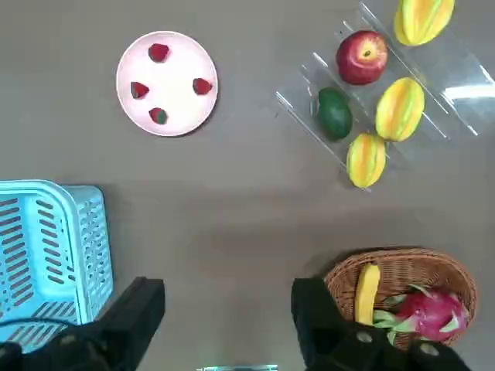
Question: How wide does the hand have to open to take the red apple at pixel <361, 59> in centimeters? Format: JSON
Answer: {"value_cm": 7.5}

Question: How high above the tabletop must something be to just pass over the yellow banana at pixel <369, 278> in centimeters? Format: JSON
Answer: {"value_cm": 6.8}

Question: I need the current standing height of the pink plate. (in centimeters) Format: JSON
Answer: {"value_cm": 2.0}

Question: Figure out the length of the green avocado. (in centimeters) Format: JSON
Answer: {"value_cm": 9.7}

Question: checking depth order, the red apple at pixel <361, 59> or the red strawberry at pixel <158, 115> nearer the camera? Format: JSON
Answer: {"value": "red apple"}

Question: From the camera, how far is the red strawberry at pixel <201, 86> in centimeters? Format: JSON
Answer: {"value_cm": 58.4}

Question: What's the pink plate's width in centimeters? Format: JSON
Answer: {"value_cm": 19.6}

